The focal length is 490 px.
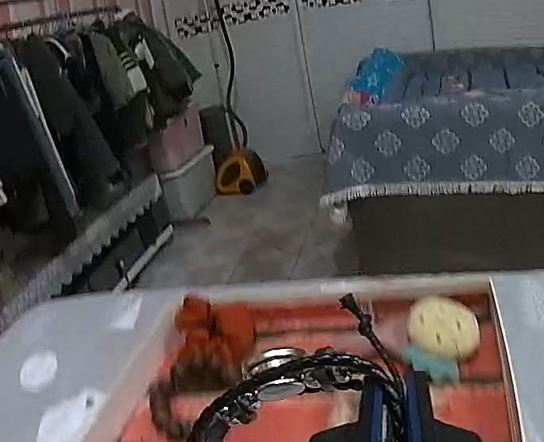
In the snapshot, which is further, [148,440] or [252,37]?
[252,37]

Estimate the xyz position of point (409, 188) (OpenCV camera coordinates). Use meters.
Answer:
(0.443, -0.108, 1.553)

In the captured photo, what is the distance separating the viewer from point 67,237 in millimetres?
1846

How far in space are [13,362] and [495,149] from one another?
1.42m

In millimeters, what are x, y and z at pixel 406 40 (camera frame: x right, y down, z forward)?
(898, -1303, 3254)

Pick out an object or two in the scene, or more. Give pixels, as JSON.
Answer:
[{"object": "black braided bracelet", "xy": [261, 408]}]

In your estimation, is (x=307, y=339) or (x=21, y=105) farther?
(x=21, y=105)

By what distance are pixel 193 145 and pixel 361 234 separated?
73.93 inches

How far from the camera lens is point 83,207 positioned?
216.5 cm

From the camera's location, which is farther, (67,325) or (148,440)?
(67,325)

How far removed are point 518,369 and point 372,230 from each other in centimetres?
132.3

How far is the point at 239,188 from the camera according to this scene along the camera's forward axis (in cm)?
340.3

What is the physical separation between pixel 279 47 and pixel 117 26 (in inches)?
57.47

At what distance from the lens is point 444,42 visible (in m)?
3.18

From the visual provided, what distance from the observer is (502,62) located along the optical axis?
2.84 meters

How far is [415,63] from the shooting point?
2.98 metres

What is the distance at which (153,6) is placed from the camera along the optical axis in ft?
11.75

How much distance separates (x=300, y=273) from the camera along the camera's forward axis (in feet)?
7.23
